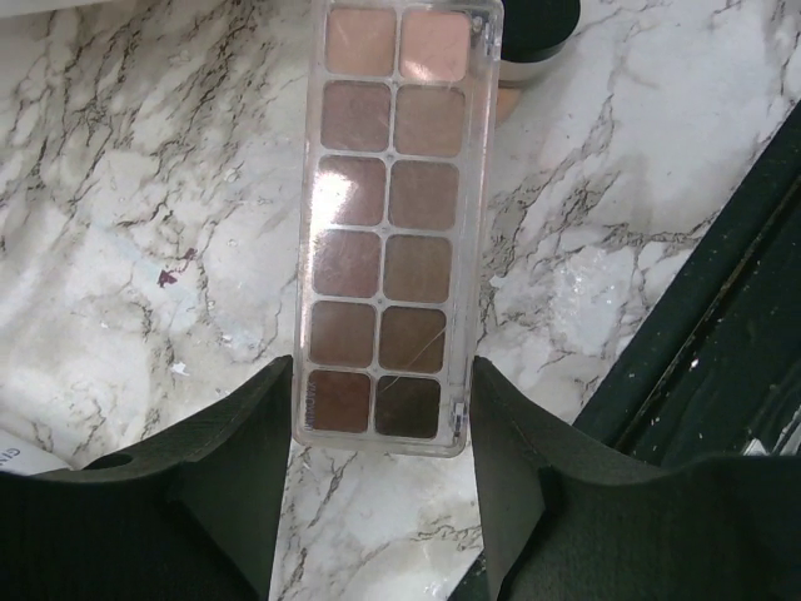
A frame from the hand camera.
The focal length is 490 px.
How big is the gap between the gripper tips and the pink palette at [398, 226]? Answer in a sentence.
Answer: Right now, the pink palette at [398, 226] is 0.043 meters from the gripper tips.
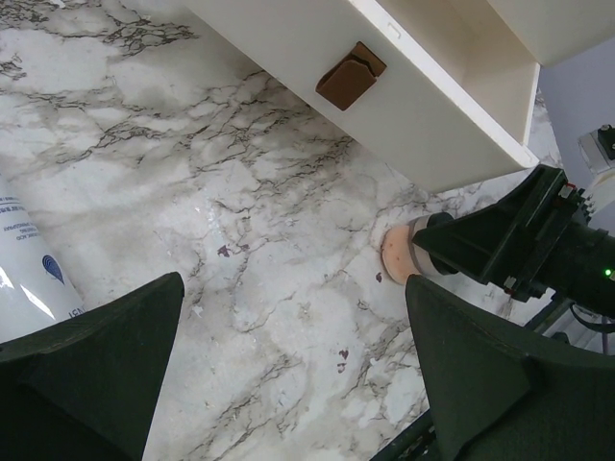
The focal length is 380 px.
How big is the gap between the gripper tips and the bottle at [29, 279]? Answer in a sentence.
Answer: Right now, the bottle at [29, 279] is 0.135 meters from the gripper tips.
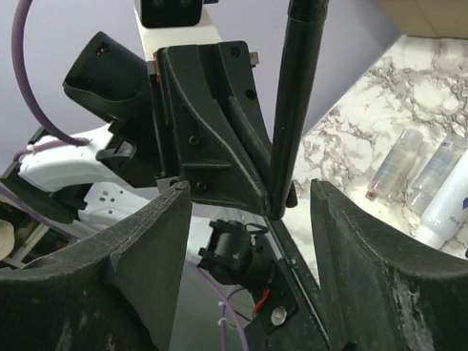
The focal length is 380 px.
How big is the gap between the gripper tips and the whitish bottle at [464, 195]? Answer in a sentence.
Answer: Right now, the whitish bottle at [464, 195] is 0.399 meters from the gripper tips.
